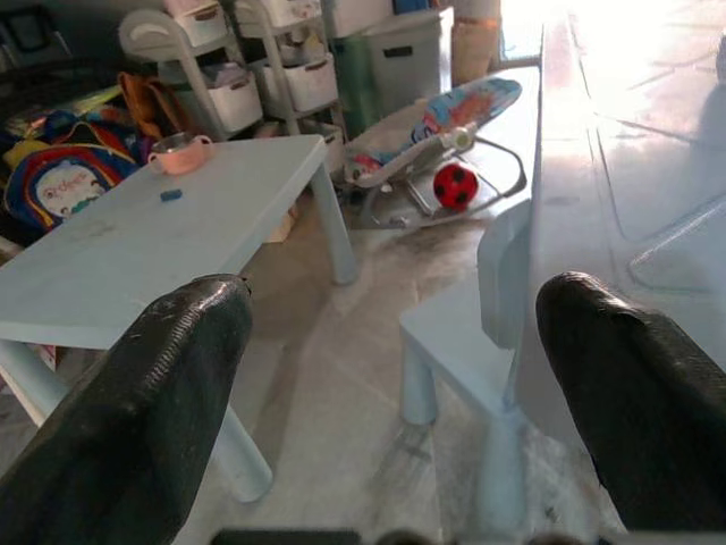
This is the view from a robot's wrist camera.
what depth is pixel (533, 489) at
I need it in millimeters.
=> ~842 mm
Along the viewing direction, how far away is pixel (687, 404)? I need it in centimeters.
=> ~6.1 cm
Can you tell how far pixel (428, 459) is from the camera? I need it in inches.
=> ~36.2 in
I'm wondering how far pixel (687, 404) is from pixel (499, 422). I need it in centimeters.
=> ~64.7 cm
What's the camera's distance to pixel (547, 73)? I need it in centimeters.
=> ~37.3 cm
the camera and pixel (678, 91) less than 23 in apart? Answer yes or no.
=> yes
